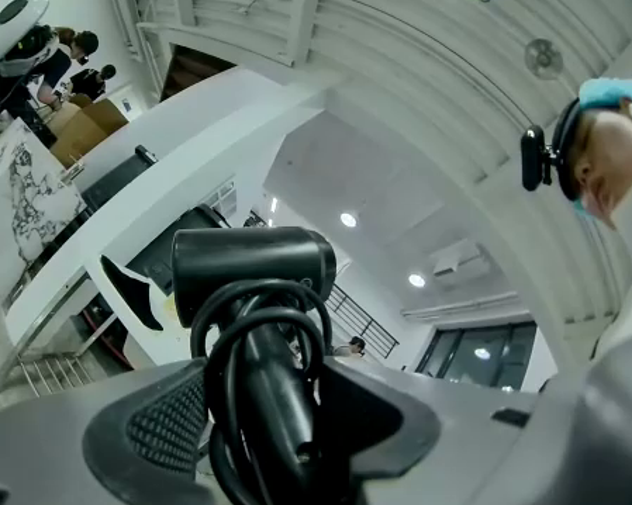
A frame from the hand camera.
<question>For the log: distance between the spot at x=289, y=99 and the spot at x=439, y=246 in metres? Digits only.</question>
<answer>5.07</answer>
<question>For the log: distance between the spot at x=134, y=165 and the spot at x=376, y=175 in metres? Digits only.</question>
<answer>4.73</answer>
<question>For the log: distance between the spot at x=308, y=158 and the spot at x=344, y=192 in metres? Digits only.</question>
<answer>1.29</answer>
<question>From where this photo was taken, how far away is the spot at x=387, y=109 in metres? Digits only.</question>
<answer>1.58</answer>
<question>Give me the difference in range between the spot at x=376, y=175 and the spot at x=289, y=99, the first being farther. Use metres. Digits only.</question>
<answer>3.53</answer>
